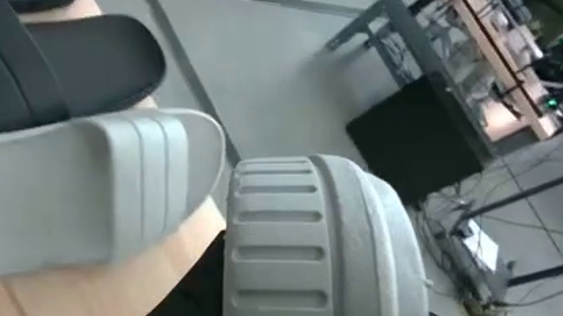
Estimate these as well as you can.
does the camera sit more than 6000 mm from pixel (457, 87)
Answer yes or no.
no

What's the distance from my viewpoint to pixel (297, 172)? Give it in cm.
8 cm

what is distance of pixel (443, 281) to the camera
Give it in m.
2.90 m

